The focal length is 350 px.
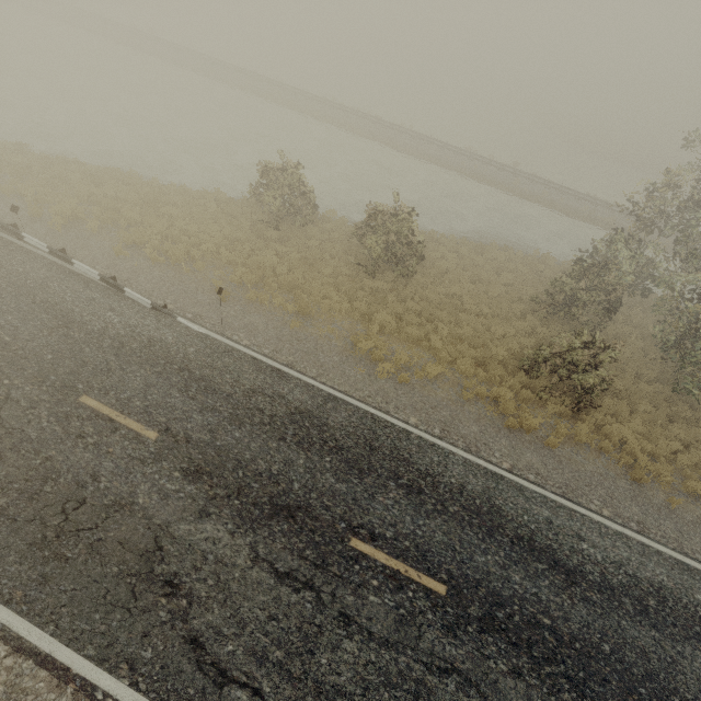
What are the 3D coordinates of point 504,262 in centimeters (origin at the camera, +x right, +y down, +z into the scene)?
(858, -492, 1955)

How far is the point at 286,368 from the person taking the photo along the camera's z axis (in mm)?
10898

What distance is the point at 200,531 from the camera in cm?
726

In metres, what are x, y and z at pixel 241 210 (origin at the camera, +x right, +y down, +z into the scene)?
(-5.20, -6.66, 16.72)

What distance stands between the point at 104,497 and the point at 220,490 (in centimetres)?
228

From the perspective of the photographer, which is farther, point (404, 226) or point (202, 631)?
point (404, 226)

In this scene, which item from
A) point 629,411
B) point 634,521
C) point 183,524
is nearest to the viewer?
point 183,524

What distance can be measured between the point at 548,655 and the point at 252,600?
6.02 m

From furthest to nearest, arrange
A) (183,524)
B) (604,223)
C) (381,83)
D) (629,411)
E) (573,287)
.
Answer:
(381,83), (604,223), (573,287), (629,411), (183,524)

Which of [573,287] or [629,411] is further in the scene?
[573,287]

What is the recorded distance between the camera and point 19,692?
17.9 ft

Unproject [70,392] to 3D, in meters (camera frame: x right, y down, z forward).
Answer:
(-6.95, 1.05, 8.70)

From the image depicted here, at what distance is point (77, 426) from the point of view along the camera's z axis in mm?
8180

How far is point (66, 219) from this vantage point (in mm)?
13609

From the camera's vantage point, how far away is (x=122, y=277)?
486 inches

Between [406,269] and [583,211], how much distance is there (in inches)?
924

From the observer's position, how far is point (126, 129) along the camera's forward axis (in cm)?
2256

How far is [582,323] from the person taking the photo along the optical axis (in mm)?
15852

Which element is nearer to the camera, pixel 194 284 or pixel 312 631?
pixel 312 631

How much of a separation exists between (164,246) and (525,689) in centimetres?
1647

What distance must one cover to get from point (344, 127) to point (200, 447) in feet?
110
